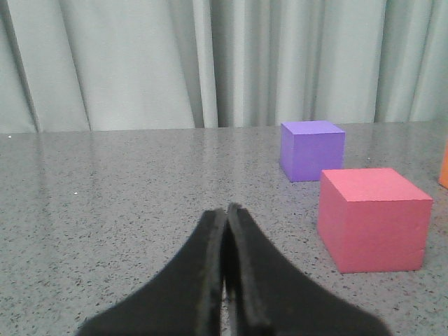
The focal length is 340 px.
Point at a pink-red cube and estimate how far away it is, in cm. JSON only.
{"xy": [372, 219], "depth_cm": 24.0}
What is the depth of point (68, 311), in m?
0.224
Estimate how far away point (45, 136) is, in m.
0.624
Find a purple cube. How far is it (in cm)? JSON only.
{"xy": [311, 150], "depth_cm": 39.9}
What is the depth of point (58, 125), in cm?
64.8
